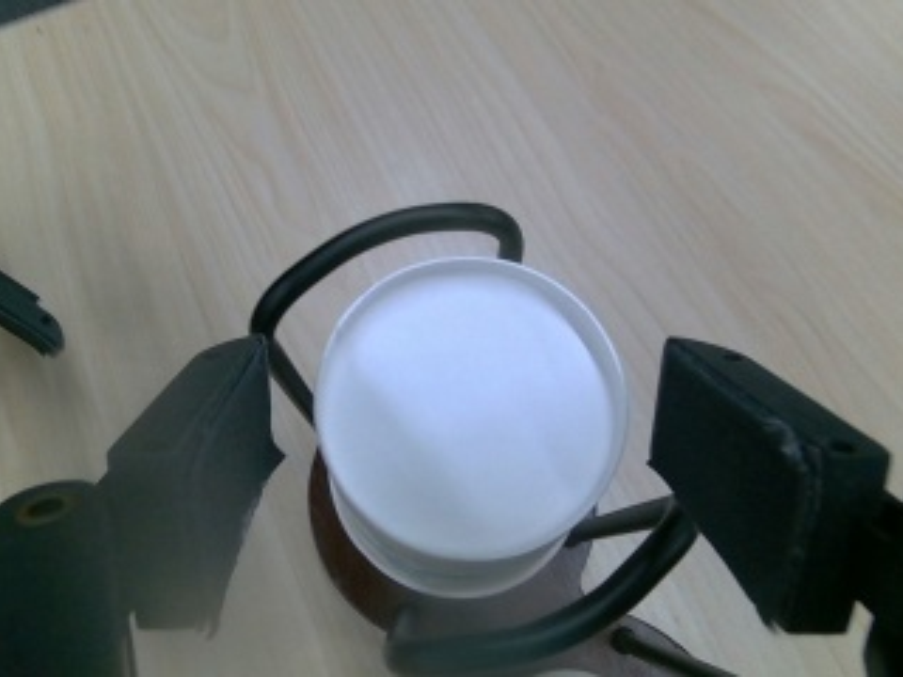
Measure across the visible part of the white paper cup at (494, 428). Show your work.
Actual size: about 5.2 cm
Endpoints: (320, 428), (625, 428)
Apparent size = 625 - 320 = 305 px
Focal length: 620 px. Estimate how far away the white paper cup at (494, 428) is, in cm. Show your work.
Distance from the camera = focal length * actual size / apparent size = 620 * 5.2 / 305 = 10.6 cm
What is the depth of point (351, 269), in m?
0.278
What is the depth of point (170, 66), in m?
0.329
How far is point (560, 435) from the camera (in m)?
0.104
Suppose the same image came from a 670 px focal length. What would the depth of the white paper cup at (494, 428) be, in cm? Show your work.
Distance from the camera = focal length * actual size / apparent size = 670 * 5.2 / 305 = 11.4 cm
